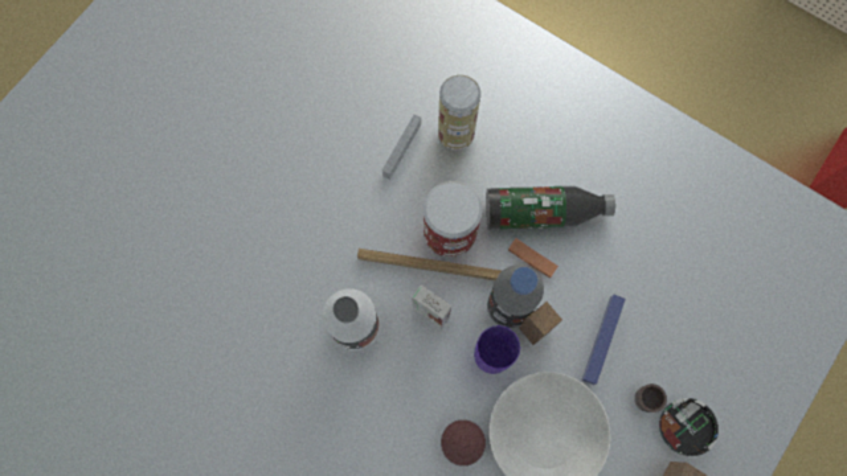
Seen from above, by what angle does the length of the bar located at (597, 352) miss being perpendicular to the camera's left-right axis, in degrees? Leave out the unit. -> 22
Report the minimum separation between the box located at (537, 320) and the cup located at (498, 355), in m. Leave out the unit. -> 0.02
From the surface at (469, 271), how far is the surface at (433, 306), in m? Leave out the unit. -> 0.10
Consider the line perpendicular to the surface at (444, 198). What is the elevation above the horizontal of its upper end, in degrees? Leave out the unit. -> 90
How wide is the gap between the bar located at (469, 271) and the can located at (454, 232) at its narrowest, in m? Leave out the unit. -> 0.01
